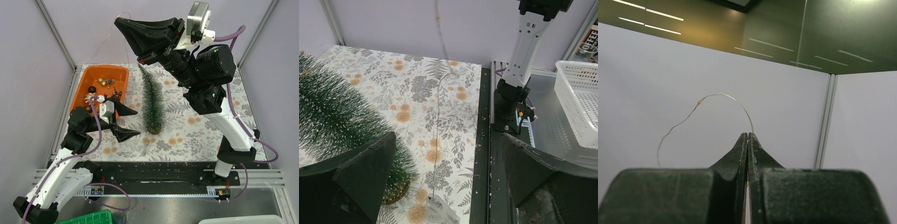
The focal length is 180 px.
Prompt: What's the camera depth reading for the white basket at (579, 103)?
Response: Around 50.6 centimetres

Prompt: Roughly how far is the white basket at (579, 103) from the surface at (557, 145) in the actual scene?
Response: Around 13.6 centimetres

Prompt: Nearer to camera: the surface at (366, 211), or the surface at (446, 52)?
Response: The surface at (366, 211)

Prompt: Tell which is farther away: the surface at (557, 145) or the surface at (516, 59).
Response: The surface at (557, 145)

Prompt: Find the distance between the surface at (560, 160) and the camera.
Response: Around 9.1 centimetres

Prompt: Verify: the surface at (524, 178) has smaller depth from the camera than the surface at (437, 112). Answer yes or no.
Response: Yes

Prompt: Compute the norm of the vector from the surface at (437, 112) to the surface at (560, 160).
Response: Around 51.6 centimetres

